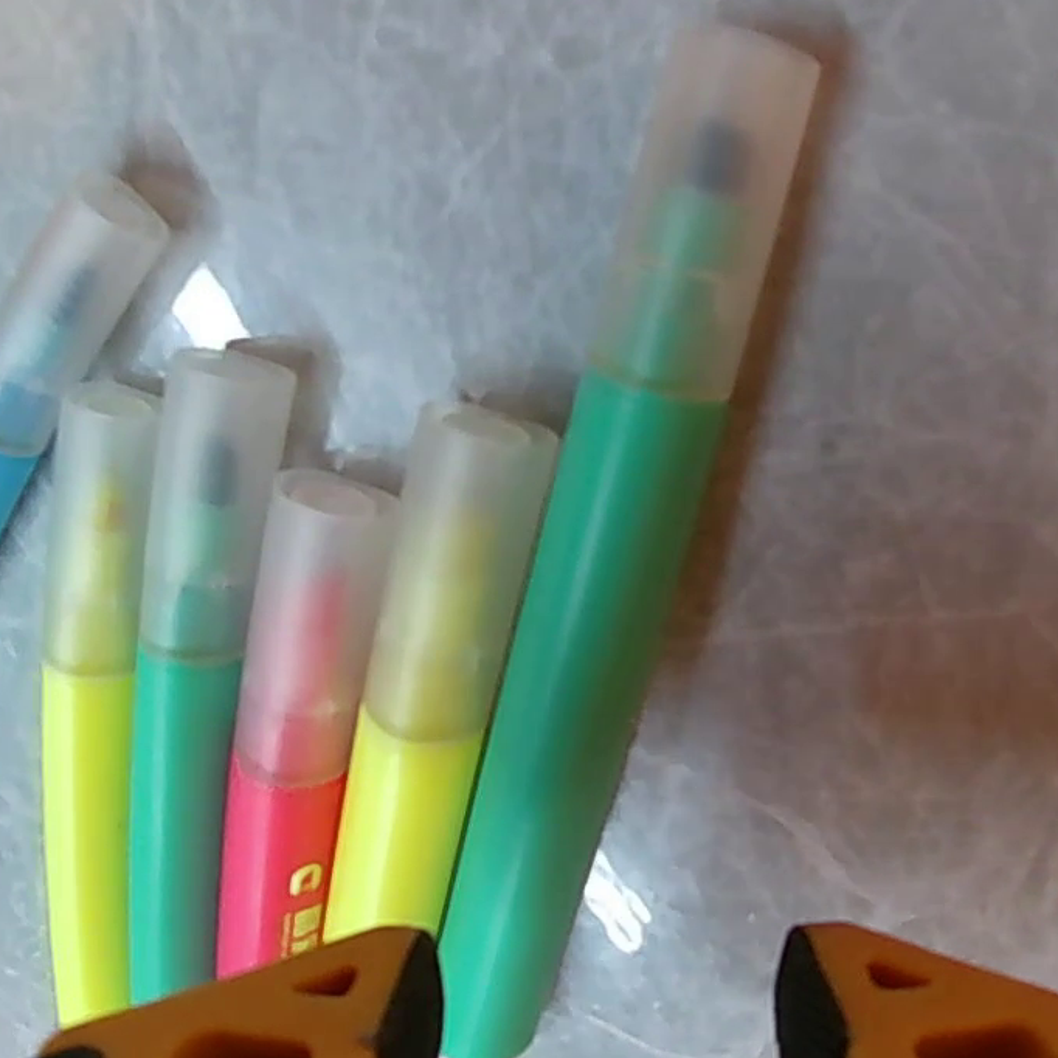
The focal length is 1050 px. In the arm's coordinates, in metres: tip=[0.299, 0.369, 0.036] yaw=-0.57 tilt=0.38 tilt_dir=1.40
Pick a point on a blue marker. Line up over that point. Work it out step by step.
Blue marker: pixel (100, 245)
Spot straight below the gripper: (639, 796)
Offset right in the picture ≈ -0.062 m
Offset up in the picture ≈ 0.067 m
Picture right, in the arm's axes = (cos(yaw), sin(yaw)) = (cos(-0.57), sin(-0.57)) = (0.842, -0.540)
Picture up, in the arm's axes = (-sin(yaw), cos(yaw)) = (0.540, 0.842)
Move = offset right * picture right + offset up * picture up = -0.062 * (0.842, -0.540) + 0.067 * (0.540, 0.842) = (-0.016, 0.090) m
Target = tip + move = (0.299, 0.369) + (-0.016, 0.090) = (0.283, 0.459) m
Distance to move = sqrt((-0.016)^2 + 0.090^2) = 0.091 m
Lined up before the move (within 0.02 m)? 0.091 >= 0.02, so no
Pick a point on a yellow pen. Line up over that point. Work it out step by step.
Yellow pen: pixel (480, 466)
Spot straight below the gripper: (639, 796)
Offset right in the picture ≈ -0.016 m
Offset up in the picture ≈ 0.042 m
Picture right, in the arm's axes = (cos(yaw), sin(yaw)) = (cos(-0.57), sin(-0.57)) = (0.842, -0.540)
Picture up, in the arm's axes = (-sin(yaw), cos(yaw)) = (0.540, 0.842)
Move = offset right * picture right + offset up * picture up = -0.016 * (0.842, -0.540) + 0.042 * (0.540, 0.842) = (0.009, 0.044) m
Target = tip + move = (0.299, 0.369) + (0.009, 0.044) = (0.308, 0.413) m
Distance to move = sqrt(0.009^2 + 0.044^2) = 0.045 m
Lined up before the move (within 0.02 m)? 0.045 >= 0.02, so no
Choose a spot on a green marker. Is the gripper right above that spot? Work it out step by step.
Green marker: pixel (714, 174)
Spot straight below the gripper: (639, 796)
Offset right in the picture ≈ 0.008 m
Offset up in the picture ≈ 0.071 m
Picture right, in the arm's axes = (cos(yaw), sin(yaw)) = (cos(-0.57), sin(-0.57)) = (0.842, -0.540)
Picture up, in the arm's axes = (-sin(yaw), cos(yaw)) = (0.540, 0.842)
Move = offset right * picture right + offset up * picture up = 0.008 * (0.842, -0.540) + 0.071 * (0.540, 0.842) = (0.045, 0.055) m
Target = tip + move = (0.299, 0.369) + (0.045, 0.055) = (0.344, 0.424) m
Distance to move = sqrt(0.045^2 + 0.055^2) = 0.071 m
Lined up (within 0.02 m)? 0.071 >= 0.02, so no
